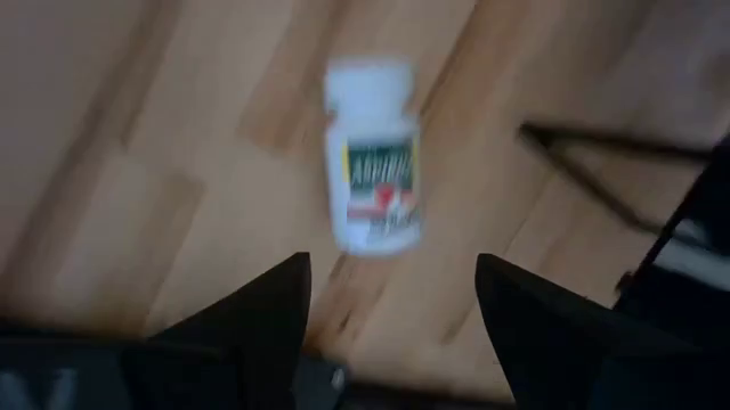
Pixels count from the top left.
which one closer to camera, the spot at 29,158 or the spot at 453,173?
the spot at 29,158

The spot at 149,316 and the spot at 524,174: which is further from the camera?
the spot at 524,174

Find the depth of the spot at 472,148.
~25.9 cm

Tell me the distance from the viewpoint to the spot at 667,138.
~34.3 cm

What distance separates the spot at 522,144 from the camera?
~27.6 cm

